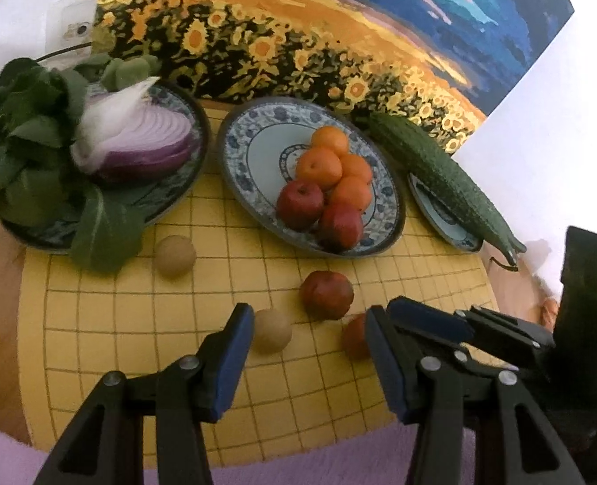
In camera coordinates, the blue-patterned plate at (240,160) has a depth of 19.7 centimeters.
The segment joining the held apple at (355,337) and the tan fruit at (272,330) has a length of 5.7 centimeters.
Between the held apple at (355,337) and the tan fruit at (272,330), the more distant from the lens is the held apple.
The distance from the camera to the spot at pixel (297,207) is 17.1 centimeters.
